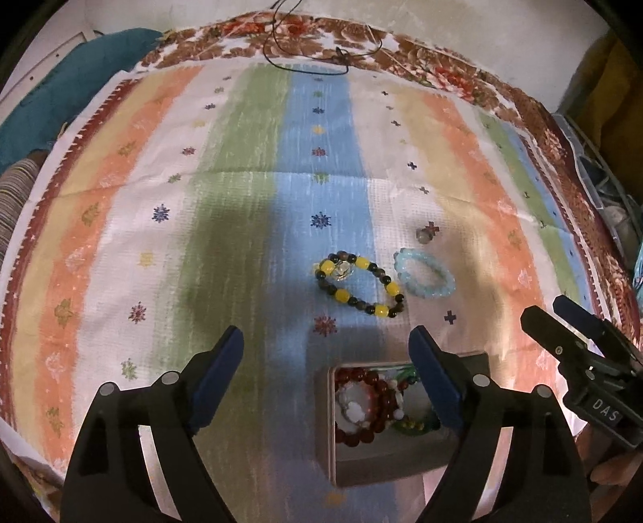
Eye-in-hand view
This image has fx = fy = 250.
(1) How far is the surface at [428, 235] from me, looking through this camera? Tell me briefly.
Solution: 289 millimeters, roughly.
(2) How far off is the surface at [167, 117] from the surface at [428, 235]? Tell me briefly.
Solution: approx 459 millimeters
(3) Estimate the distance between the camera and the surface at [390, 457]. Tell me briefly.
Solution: Depth: 176 millimeters.
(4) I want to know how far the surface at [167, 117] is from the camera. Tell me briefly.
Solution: Around 307 millimeters.
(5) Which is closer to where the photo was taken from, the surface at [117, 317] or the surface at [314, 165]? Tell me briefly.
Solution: That's the surface at [117, 317].
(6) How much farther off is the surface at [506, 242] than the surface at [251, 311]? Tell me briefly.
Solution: Around 104 millimeters deeper.
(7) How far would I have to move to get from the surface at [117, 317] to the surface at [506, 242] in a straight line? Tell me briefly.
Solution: About 530 millimeters apart.
